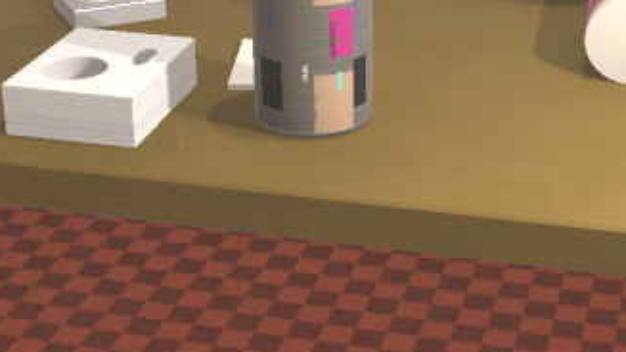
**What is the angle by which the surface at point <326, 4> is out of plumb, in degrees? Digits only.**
0

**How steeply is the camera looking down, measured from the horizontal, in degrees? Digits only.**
25

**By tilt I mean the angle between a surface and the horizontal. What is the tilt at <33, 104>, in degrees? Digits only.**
90

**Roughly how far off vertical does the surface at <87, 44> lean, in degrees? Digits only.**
90

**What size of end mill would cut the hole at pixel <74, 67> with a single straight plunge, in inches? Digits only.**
1.6

